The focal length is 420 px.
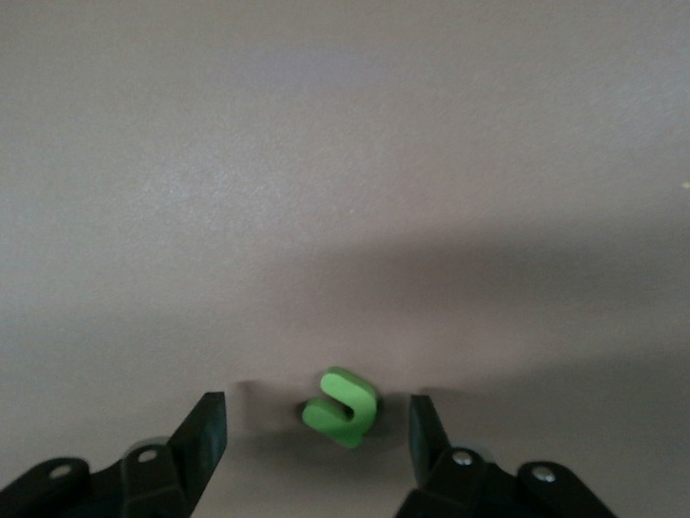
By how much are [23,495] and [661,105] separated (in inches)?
8.77

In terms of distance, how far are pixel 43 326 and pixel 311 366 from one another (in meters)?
0.119

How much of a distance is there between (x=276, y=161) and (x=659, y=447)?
0.603ft

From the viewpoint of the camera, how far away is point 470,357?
0.162m

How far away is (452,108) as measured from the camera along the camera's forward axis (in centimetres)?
15.5

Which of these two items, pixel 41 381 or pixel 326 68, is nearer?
pixel 326 68

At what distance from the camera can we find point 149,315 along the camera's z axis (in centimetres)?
17.5

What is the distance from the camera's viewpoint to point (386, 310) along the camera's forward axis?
16.4 cm

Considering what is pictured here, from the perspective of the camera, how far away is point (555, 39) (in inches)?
5.87

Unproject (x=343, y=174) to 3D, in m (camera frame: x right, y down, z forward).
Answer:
(-0.002, -0.033, 0.161)

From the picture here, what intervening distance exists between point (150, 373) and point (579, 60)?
0.684ft

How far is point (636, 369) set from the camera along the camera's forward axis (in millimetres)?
156

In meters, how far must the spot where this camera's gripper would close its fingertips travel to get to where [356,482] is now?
0.037

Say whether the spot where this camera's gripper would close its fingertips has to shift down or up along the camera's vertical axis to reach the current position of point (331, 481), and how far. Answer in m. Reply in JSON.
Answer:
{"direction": "down", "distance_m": 0.033}

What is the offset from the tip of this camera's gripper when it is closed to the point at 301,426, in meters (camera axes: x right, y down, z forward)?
(-0.008, 0.009, 0.009)

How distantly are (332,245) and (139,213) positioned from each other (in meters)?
0.081

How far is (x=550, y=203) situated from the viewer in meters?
0.154

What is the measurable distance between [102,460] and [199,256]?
103mm

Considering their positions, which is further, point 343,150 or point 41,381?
point 41,381

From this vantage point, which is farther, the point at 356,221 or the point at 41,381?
the point at 41,381

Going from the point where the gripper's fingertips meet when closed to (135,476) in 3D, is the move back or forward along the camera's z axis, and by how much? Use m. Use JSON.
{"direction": "back", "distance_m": 0.060}

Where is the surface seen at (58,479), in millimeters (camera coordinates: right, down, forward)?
(-70, 53, 100)

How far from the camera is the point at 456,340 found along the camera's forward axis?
0.162 metres

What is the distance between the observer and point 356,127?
15.9 cm

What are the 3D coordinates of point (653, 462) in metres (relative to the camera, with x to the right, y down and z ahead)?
(0.118, 0.077, 0.159)
